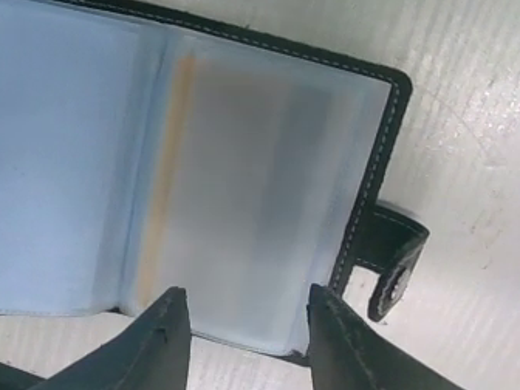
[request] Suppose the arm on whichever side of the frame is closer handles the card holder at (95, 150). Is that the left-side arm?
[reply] Yes.
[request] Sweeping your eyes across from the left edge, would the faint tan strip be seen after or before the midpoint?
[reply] Before.
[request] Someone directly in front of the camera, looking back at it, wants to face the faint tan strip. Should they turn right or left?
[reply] Right.
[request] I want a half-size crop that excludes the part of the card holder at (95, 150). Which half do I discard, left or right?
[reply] Left.
